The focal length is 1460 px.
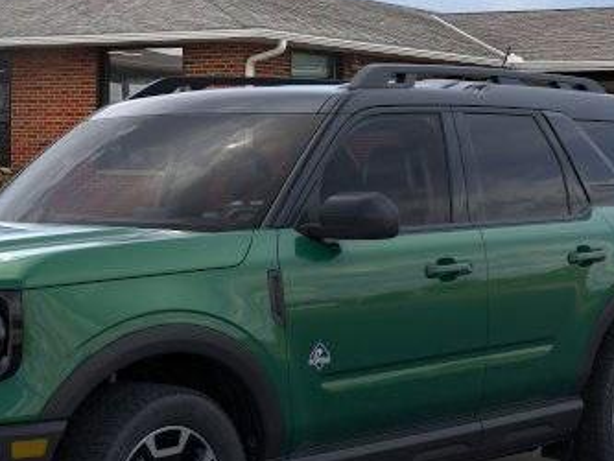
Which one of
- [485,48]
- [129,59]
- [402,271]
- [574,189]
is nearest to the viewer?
[402,271]

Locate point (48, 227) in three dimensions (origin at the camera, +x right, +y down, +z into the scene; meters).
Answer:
(-0.96, -0.01, 5.40)

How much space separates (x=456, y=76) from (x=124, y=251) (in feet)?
7.70

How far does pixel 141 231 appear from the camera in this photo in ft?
16.7

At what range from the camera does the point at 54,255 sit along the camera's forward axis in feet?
14.8

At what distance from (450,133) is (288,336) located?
56.6 inches

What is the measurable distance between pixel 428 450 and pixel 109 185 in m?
1.61

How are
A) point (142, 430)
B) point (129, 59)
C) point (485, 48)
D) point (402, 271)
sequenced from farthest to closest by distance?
point (485, 48)
point (129, 59)
point (402, 271)
point (142, 430)

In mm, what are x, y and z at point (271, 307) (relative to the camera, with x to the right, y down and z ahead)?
(-121, 262, 5021)

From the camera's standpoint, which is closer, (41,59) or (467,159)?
(467,159)

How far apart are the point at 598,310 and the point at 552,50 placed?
27816 millimetres

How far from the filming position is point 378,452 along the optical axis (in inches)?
214

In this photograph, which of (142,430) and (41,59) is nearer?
(142,430)

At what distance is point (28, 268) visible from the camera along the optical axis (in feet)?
14.5

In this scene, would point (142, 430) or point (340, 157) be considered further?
point (340, 157)

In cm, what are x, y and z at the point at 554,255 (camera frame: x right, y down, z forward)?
(105, 10, 628)

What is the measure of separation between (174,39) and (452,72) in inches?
783

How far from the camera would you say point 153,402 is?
465cm

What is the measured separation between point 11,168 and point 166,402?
911 inches

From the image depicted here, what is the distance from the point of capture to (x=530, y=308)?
612 cm

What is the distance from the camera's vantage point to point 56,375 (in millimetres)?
4415

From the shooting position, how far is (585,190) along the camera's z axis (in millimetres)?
6717

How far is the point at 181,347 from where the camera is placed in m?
4.72
